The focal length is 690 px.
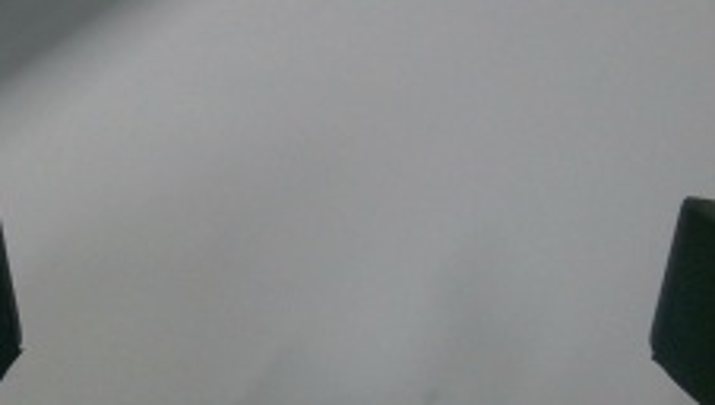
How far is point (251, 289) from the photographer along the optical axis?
158 mm

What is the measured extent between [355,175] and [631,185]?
0.069 m

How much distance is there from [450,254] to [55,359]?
3.69 inches

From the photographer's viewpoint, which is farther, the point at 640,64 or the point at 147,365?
the point at 640,64

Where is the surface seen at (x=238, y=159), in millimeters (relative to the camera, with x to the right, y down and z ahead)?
(-32, -11, 181)

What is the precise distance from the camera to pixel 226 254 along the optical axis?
0.163m

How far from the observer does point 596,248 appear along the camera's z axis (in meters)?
0.168

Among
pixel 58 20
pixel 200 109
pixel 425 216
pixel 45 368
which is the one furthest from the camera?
pixel 58 20

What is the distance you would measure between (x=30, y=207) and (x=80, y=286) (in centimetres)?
3.0

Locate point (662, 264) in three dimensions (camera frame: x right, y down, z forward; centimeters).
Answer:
(7.0, 1.5, 16.6)

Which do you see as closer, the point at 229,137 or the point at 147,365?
the point at 147,365

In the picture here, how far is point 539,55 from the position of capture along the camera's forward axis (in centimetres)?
20.8

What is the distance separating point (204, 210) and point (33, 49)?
3.41 inches

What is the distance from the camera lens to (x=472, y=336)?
0.152 meters

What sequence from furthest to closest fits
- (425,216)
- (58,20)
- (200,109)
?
(58,20), (200,109), (425,216)

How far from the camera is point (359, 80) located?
200mm

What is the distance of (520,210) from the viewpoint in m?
0.174

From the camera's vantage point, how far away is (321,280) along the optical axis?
6.29 inches

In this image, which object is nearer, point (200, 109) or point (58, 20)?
point (200, 109)

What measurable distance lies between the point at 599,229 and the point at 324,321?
0.231 ft

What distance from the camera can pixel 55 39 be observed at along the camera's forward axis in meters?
0.209

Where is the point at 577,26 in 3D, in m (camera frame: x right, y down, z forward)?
(0.065, -0.052, 0.216)

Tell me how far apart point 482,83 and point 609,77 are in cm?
3.5
